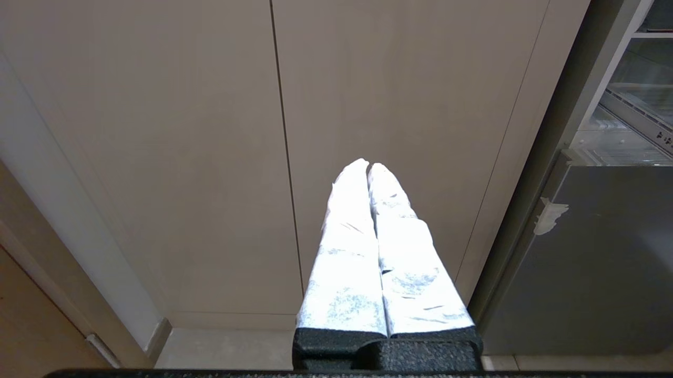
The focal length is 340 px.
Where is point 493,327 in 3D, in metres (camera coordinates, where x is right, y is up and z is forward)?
(0.477, -0.392, 1.021)

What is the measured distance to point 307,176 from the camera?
78.5cm

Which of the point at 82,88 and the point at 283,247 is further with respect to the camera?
the point at 283,247

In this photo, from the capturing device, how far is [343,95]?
64.8 cm

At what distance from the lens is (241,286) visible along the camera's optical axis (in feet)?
3.625

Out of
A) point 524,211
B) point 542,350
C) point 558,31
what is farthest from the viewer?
point 542,350

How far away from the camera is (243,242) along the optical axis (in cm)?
95.4

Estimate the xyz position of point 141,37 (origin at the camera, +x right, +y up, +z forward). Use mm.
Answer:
(-335, 277, 585)

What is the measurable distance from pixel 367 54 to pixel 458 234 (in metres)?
0.527

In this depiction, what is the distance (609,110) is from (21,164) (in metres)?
1.145

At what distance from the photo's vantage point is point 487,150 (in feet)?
2.353

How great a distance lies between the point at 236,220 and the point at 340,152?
0.351 m

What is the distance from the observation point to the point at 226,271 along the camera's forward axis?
1.053 meters

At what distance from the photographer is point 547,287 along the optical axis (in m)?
0.874

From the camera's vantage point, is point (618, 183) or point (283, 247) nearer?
point (618, 183)

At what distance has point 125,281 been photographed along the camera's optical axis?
1056 mm

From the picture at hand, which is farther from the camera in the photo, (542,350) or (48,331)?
(542,350)

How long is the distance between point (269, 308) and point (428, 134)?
32.57 inches

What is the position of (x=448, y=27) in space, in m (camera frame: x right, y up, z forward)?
(0.188, 0.282, 0.562)

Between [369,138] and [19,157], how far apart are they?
2.241 ft

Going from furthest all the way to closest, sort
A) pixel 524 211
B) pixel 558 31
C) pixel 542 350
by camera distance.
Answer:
pixel 542 350 > pixel 524 211 > pixel 558 31

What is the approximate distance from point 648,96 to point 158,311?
1513mm

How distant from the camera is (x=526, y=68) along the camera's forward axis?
0.602 meters
